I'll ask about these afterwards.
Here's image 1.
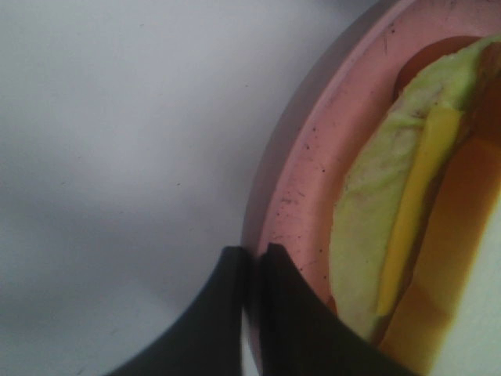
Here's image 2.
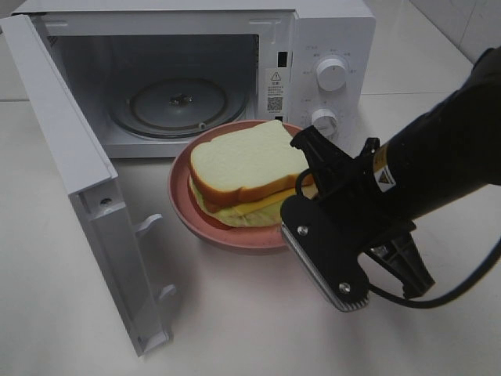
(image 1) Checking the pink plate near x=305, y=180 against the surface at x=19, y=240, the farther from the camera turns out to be the surface at x=19, y=240.
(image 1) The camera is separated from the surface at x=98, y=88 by 189 mm.
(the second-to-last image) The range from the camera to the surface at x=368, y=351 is 67 mm.
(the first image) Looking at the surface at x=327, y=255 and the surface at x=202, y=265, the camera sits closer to the surface at x=327, y=255.
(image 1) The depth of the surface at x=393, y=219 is 125 mm.
